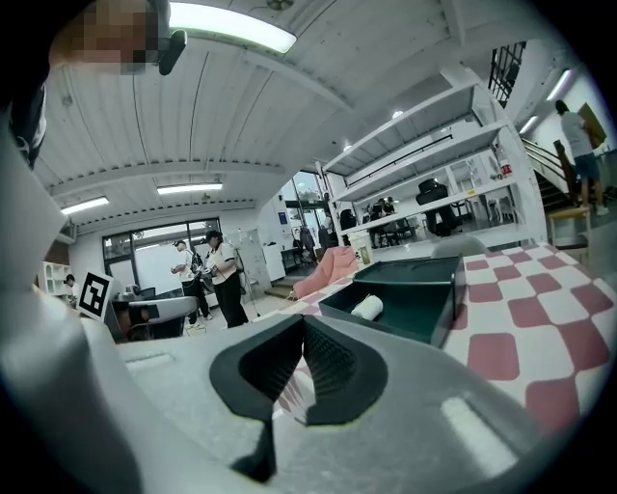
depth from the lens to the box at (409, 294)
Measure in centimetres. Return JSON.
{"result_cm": 25}
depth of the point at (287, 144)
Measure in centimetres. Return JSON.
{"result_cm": 245}
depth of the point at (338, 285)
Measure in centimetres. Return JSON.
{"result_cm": 60}
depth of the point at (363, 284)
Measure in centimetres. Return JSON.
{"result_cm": 35}
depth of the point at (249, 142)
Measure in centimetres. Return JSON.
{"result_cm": 210}
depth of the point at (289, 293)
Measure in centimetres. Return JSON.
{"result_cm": 304}
